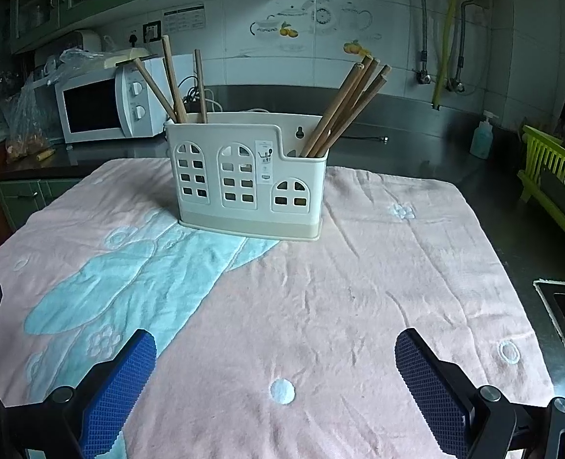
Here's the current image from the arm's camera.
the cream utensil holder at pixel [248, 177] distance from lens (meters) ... 0.338
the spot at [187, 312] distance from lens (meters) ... 0.272
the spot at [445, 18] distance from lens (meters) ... 0.746
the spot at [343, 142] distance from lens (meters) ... 0.798
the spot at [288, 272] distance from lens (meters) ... 0.323
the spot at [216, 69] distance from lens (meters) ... 1.011
